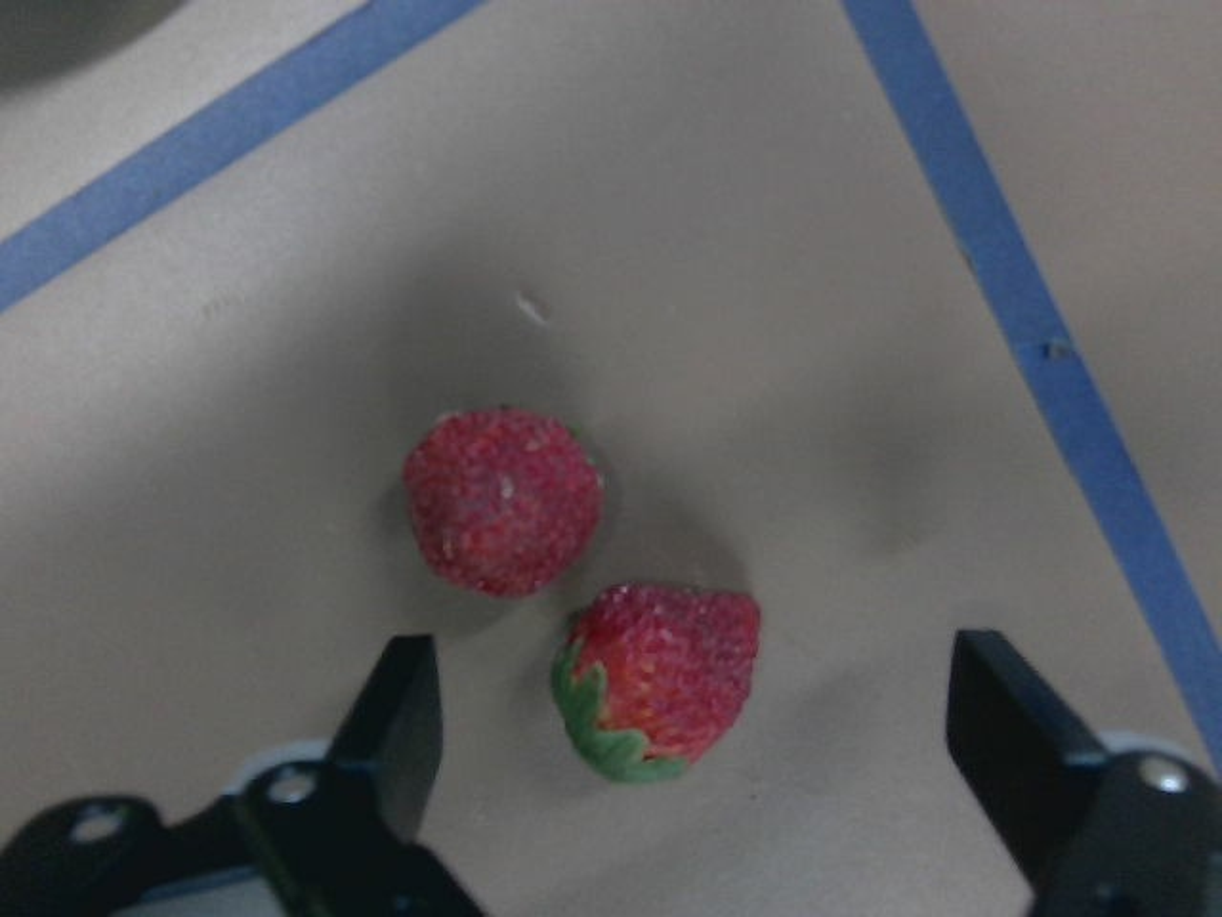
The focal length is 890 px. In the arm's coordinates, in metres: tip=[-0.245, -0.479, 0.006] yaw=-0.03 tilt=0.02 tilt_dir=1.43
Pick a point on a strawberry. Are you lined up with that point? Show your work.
Strawberry: at (652, 669)
Where the gripper would land: (691, 671)
Gap right in the image ≈ -0.006 m
Gap up in the image ≈ 0.009 m
Image right, in the arm's axes = (cos(yaw), sin(yaw)) = (cos(-0.03), sin(-0.03)) = (1.000, -0.030)
Image up, in the arm's axes = (-sin(yaw), cos(yaw)) = (0.030, 1.000)
Move = gap right * image right + gap up * image up = -0.006 * (1.000, -0.030) + 0.009 * (0.030, 1.000) = (-0.006, 0.009) m
Goal = tip + move = (-0.245, -0.479) + (-0.006, 0.009) = (-0.251, -0.470) m
Distance to move = sqrt((-0.006)^2 + 0.009^2) = 0.011 m
Lined up (within 0.02 m)? 0.011 < 0.02, so yes
